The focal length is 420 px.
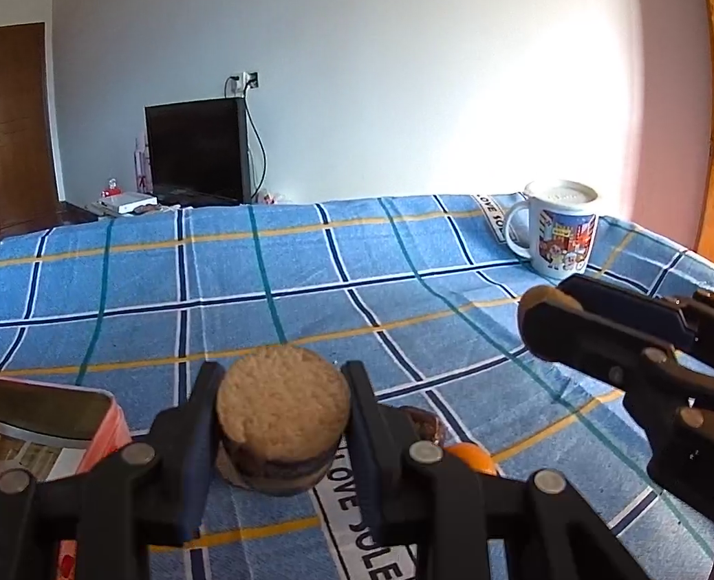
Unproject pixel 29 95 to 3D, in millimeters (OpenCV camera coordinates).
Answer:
(-3125, -1911, 2847)

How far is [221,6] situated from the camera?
1.527 meters

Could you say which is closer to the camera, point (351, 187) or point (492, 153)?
point (492, 153)

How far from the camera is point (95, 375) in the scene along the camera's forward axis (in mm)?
253

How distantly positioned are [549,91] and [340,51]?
73.9 cm

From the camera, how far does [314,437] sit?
0.095 meters

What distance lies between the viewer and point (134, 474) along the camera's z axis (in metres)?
0.067

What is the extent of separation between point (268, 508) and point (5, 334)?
0.292 metres

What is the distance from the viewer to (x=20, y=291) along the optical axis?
1.018 feet

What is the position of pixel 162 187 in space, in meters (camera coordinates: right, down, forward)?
(-0.986, -0.525, 1.945)

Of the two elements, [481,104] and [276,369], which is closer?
[276,369]

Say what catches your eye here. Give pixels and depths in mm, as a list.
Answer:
- blue checked cloth (294,279): 399 mm
- printed mug (559,227): 423 mm

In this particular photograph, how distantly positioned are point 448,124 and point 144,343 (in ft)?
3.844

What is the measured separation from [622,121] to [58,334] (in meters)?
1.267

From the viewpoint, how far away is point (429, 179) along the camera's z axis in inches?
52.32

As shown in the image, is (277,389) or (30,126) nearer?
(277,389)

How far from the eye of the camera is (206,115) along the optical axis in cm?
156.4

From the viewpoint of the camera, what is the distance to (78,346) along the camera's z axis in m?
0.283
